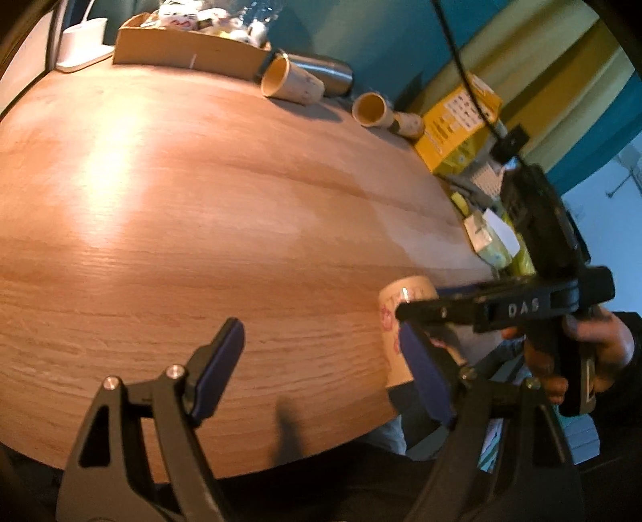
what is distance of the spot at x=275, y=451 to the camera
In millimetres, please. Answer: 120 millimetres
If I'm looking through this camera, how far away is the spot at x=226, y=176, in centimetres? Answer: 20.2 centimetres
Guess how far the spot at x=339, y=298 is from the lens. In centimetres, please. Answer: 20.6 centimetres
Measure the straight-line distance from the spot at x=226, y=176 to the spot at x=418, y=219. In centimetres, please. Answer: 28.0 centimetres
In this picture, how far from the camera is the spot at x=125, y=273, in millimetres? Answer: 121 millimetres
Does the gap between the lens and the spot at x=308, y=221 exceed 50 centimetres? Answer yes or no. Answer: no
